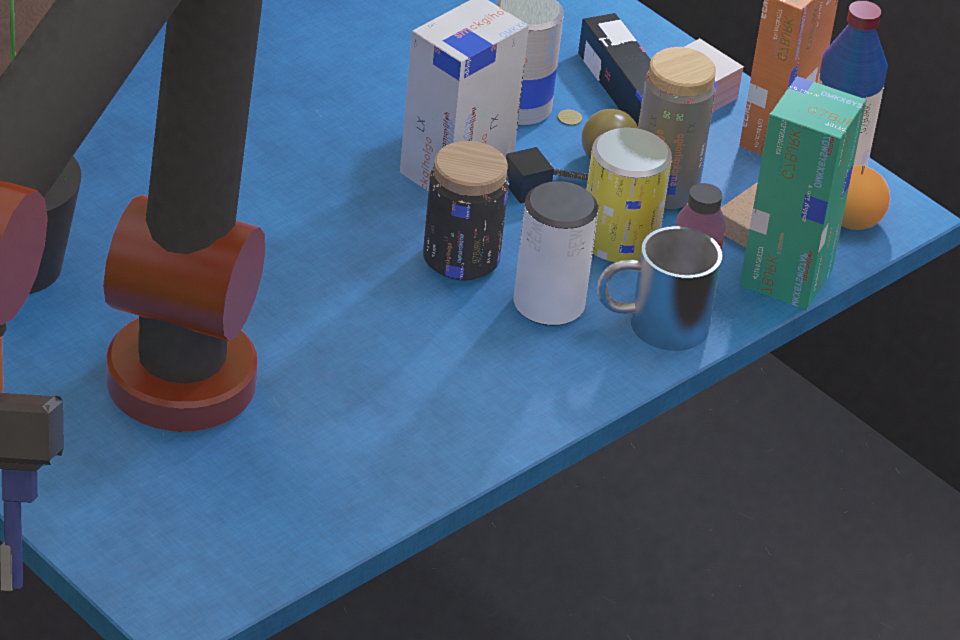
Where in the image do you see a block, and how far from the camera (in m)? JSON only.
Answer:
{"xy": [527, 171], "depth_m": 3.042}

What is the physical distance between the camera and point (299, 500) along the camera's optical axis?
8.929 ft

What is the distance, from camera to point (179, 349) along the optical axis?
2.745 metres

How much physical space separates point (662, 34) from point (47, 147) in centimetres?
109.0

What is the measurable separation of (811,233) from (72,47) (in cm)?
82.2

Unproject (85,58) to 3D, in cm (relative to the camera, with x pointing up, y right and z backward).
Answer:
(19.4, -29.2, -237.3)

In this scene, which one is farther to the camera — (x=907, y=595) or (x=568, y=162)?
(x=907, y=595)

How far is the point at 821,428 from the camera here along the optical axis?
3772 mm

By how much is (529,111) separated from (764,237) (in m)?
0.315

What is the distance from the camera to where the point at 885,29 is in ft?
11.470

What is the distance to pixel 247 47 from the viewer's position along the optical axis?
260.9 centimetres

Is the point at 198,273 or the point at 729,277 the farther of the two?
the point at 729,277

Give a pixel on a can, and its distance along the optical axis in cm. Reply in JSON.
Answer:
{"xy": [627, 190], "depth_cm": 294.0}

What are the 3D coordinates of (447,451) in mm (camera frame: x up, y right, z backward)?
(-114, -28, -2784)

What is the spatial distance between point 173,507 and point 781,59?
0.775 metres

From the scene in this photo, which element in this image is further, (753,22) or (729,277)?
(753,22)

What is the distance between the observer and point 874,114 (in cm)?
305.9

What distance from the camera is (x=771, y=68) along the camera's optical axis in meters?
3.083

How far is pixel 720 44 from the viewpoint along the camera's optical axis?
371.3 cm
